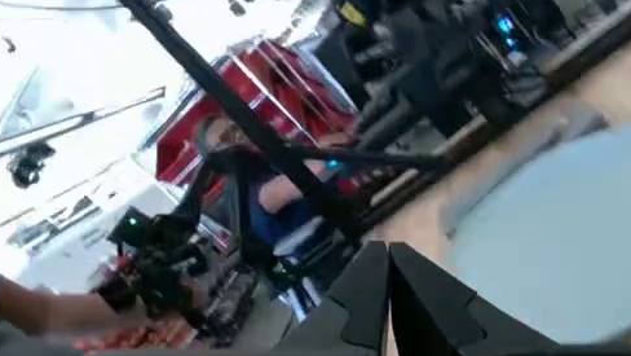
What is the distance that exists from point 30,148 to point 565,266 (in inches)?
166.37

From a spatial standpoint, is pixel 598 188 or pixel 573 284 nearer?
pixel 573 284

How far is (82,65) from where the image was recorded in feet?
12.15

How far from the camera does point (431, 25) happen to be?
19.53 inches

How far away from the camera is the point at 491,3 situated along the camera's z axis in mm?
489

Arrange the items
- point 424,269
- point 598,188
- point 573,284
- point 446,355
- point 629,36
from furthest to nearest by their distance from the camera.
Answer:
point 629,36 > point 598,188 > point 573,284 > point 424,269 > point 446,355

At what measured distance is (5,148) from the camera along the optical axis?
11.896ft

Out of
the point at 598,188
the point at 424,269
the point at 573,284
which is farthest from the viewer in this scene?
the point at 598,188

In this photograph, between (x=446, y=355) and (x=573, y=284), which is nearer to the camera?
(x=446, y=355)

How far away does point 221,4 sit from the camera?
2.73m

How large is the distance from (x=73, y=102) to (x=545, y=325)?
4.13m

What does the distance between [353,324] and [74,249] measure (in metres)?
4.12

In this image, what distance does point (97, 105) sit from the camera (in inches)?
148.68

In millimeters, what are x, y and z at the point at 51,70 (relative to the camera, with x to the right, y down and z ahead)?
(-2144, -872, 3658)

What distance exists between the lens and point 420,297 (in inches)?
2.88

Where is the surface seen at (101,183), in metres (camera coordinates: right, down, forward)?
(-1.837, 0.049, 3.814)

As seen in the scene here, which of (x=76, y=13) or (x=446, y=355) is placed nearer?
(x=446, y=355)

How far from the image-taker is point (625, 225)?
1.094ft

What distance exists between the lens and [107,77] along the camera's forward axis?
3.76m

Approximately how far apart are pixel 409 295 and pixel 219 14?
114.40 inches

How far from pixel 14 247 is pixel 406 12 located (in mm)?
4002

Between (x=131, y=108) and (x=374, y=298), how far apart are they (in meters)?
4.19

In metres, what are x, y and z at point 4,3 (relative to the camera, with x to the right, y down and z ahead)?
(-2.223, -1.253, 3.277)
